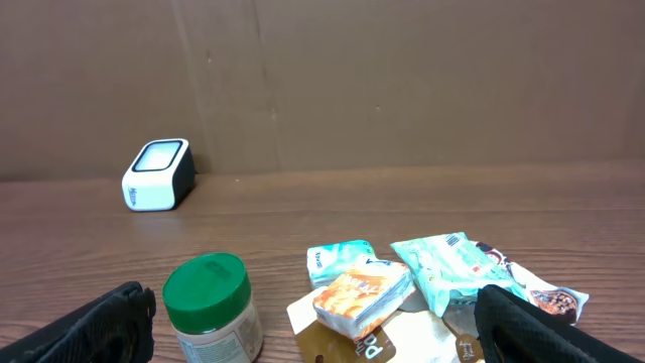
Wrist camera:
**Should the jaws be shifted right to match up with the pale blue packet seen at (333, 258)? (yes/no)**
yes

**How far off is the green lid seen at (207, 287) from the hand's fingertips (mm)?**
184 mm

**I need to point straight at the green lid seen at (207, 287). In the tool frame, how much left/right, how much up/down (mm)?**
left: 87 mm; down: 108 mm

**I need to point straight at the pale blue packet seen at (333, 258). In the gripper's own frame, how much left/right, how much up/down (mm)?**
right: 13 mm; down: 153 mm

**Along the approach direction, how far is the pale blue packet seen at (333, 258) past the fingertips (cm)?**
22 cm

